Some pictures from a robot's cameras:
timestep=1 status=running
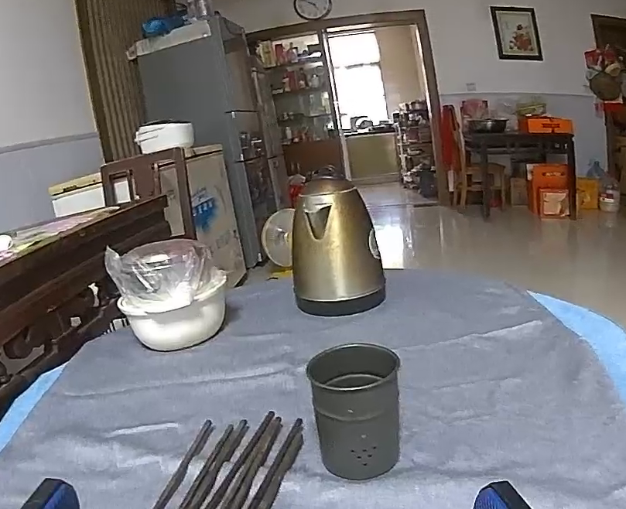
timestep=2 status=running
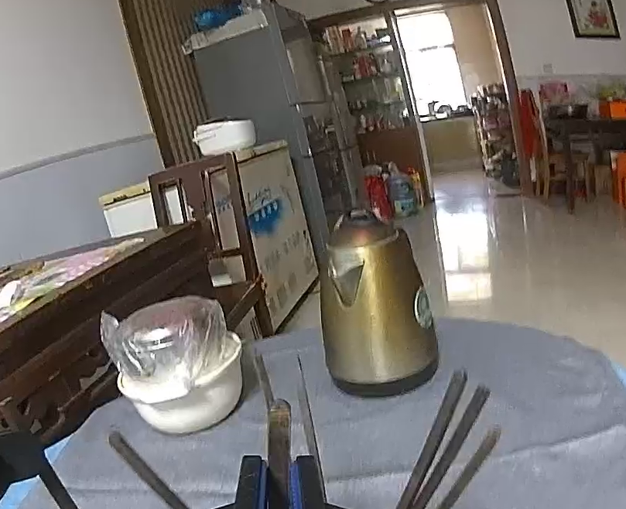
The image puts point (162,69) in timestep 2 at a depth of 275 cm.
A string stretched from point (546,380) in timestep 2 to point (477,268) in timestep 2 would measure 224 cm.
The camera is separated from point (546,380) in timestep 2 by 55 cm.
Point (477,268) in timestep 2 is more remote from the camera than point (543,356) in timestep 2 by 208 cm.
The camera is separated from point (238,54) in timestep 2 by 291 cm.
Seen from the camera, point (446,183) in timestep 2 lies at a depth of 488 cm.
